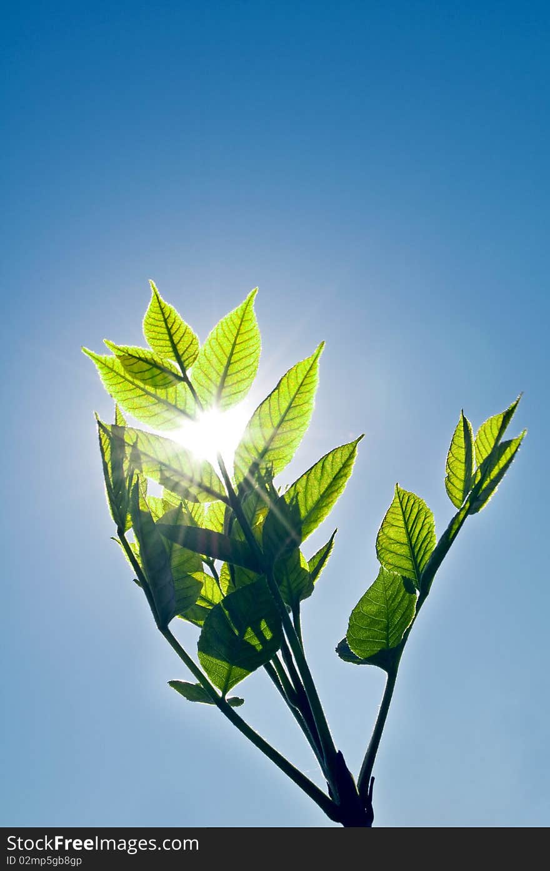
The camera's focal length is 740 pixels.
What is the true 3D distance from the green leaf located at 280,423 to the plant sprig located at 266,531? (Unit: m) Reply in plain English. I'd say 0.052 m.
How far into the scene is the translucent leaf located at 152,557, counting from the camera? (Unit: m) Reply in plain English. 0.308 m from the camera.
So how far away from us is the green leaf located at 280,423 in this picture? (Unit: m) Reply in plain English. I'd say 0.342 m.
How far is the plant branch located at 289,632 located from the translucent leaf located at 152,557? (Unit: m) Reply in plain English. Estimated: 0.064 m.
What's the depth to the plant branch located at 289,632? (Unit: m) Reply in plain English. About 0.307 m from the camera.
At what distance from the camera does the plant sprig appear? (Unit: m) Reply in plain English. Roughly 0.320 m.
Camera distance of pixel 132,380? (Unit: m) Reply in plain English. It's roughly 0.353 m from the lens.
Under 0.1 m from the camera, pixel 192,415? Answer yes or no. no
